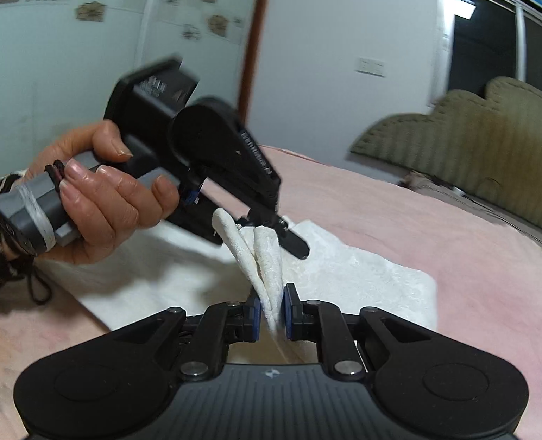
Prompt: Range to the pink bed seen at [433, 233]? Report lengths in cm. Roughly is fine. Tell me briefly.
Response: It's about 52cm away.

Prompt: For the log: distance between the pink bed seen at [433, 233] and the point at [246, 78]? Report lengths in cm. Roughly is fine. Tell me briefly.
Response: It comes to 164cm.

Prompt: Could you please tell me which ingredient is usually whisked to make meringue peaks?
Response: Egg whites.

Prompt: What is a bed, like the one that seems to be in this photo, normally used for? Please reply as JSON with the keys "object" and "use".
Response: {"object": "bed", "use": "sleeping or resting"}

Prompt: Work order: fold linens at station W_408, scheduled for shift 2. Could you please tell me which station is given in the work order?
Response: The station given in the work order is W_408.

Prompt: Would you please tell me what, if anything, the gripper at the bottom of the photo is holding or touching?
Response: A piece of white cloth.

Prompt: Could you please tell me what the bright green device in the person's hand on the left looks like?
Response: The device is black, not green.

